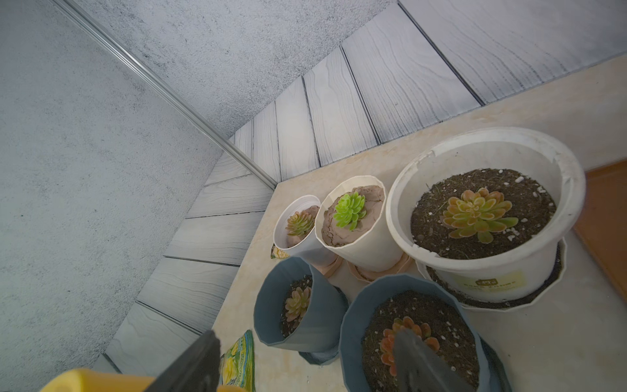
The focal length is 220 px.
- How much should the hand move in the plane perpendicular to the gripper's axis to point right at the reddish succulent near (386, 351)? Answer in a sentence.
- Depth aside, aligning with the reddish succulent near (386, 351) needs a move of 83mm to the right and 148mm down.
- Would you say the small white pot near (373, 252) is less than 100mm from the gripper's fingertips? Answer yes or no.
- No
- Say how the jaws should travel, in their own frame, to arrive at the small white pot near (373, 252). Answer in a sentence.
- In the end effector's own frame, reaching the small white pot near (373, 252) takes a move of 94mm to the right, 113mm down and 205mm forward.
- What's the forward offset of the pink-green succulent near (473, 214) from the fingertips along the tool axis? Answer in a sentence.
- The gripper's remaining advance to be level with the pink-green succulent near (473, 214) is 147mm.
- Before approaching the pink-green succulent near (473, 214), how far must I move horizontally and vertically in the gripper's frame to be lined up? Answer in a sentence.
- Aligning the claw with the pink-green succulent near (473, 214) in the tool frame takes 175mm to the right and 22mm down.
